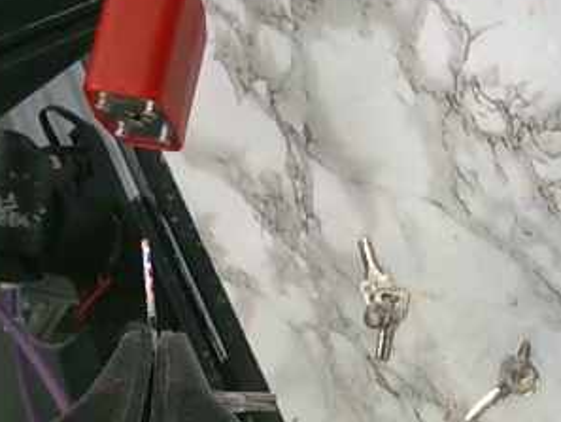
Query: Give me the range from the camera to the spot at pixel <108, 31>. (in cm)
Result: It's roughly 15 centimeters from the lens.
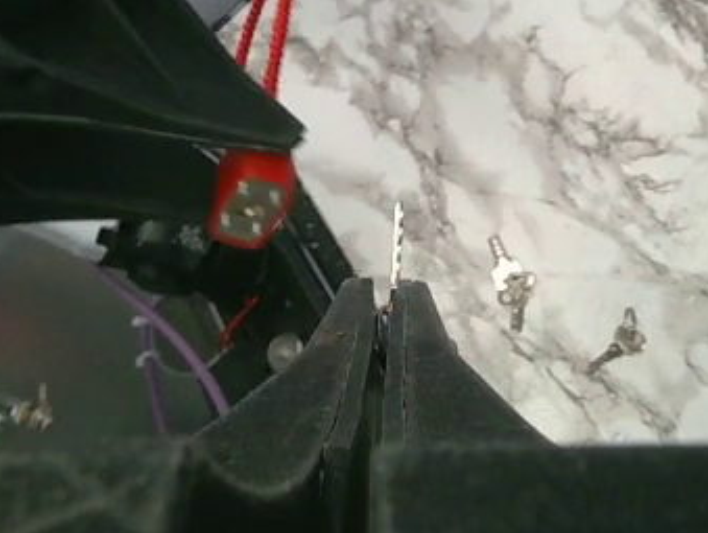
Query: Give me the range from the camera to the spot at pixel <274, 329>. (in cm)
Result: It's roughly 64 centimeters from the lens.
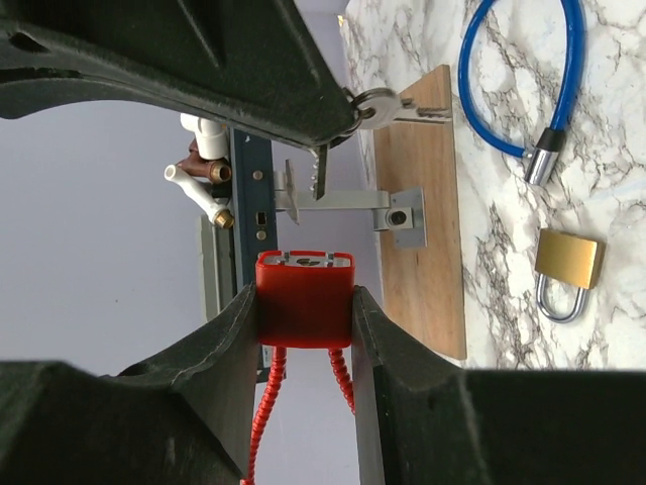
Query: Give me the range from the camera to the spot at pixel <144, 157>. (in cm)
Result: It's roughly 71 centimeters from the lens.
